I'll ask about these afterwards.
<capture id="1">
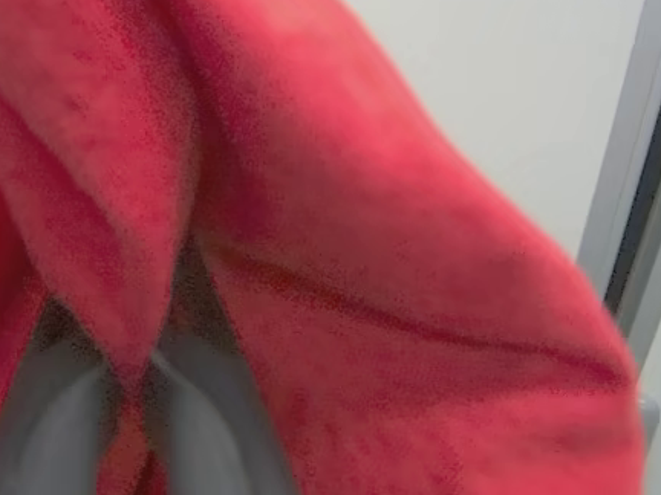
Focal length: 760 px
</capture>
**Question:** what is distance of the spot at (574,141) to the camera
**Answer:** 59.2 centimetres.

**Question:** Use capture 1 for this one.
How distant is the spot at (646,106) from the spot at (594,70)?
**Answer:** Roughly 4.7 centimetres.

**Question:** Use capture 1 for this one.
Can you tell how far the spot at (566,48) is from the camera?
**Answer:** About 56.2 centimetres from the camera.

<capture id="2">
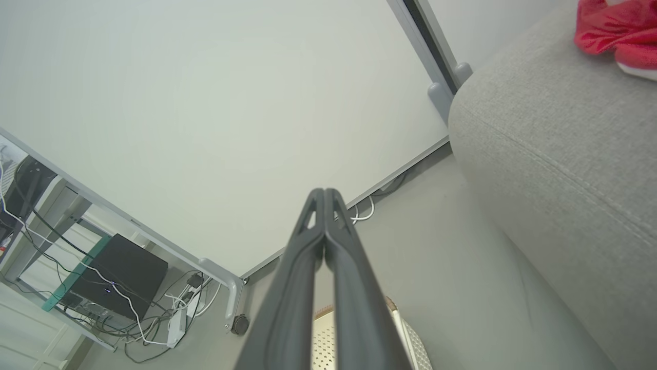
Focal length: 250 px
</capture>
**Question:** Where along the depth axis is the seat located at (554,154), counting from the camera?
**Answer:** Close to 21.5 centimetres.

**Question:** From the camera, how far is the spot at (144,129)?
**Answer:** Approximately 66.3 centimetres.

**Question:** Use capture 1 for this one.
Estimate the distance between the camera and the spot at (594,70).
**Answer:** About 57.1 centimetres from the camera.

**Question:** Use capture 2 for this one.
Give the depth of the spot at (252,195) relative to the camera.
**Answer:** It's about 79.7 centimetres away.

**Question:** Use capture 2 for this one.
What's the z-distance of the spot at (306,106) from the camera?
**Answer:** Roughly 66.5 centimetres.

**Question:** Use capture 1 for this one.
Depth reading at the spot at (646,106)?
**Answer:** Around 58.7 centimetres.

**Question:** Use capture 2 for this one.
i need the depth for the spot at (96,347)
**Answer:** Estimated at 182.1 centimetres.

